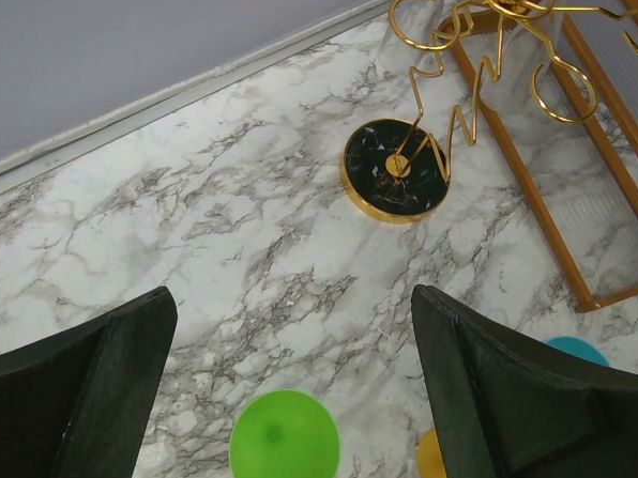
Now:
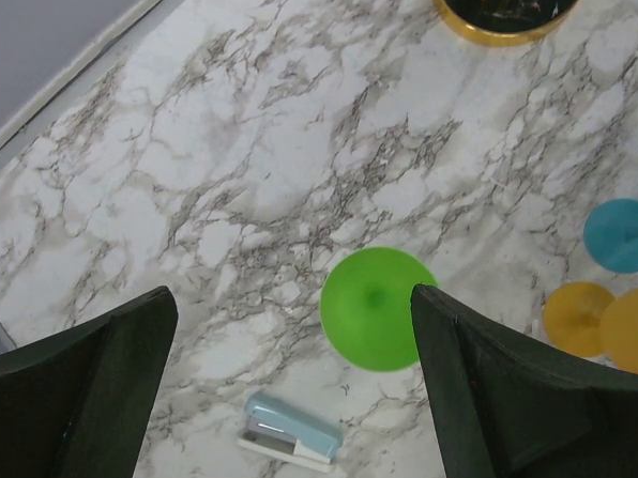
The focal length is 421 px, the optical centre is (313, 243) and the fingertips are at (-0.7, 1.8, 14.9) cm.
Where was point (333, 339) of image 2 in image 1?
[237, 477]
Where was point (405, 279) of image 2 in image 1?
[304, 418]
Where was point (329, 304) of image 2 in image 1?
[236, 440]
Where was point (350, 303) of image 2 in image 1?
[253, 440]
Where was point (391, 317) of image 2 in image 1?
[288, 455]
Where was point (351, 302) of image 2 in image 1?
[254, 439]
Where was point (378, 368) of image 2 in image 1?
out of view
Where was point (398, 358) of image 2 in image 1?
out of view
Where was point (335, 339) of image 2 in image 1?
[238, 477]
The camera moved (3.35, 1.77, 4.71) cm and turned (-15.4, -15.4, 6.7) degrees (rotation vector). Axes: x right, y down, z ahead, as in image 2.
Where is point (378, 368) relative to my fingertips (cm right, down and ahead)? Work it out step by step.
Same point in image 1: out of view, so can't triangulate
Depth ≈ 27.3 cm
Right of the camera = (x − centre x) × depth ÷ focal length = (378 − 313) × 27.3 ÷ 421 = 4.2 cm
Down from the camera = (y − centre y) × depth ÷ focal length = (368 − 243) × 27.3 ÷ 421 = 8.1 cm
Offset = (right, down, depth) − fingertips = (4.2, 8.1, 27.3) − (-0.7, 1.8, 14.9) = (4.9, 6.3, 12.4) cm
Would the fingertips close on that exact spot? no
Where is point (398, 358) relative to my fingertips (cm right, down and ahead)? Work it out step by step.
Same point in image 1: out of view, so can't triangulate
Depth ≈ 27.1 cm
Right of the camera = (x − centre x) × depth ÷ focal length = (398 − 313) × 27.1 ÷ 421 = 5.5 cm
Down from the camera = (y − centre y) × depth ÷ focal length = (358 − 243) × 27.1 ÷ 421 = 7.4 cm
Offset = (right, down, depth) − fingertips = (5.5, 7.4, 27.1) − (-0.7, 1.8, 14.9) = (6.2, 5.6, 12.2) cm
Would the fingertips close on that exact spot? no
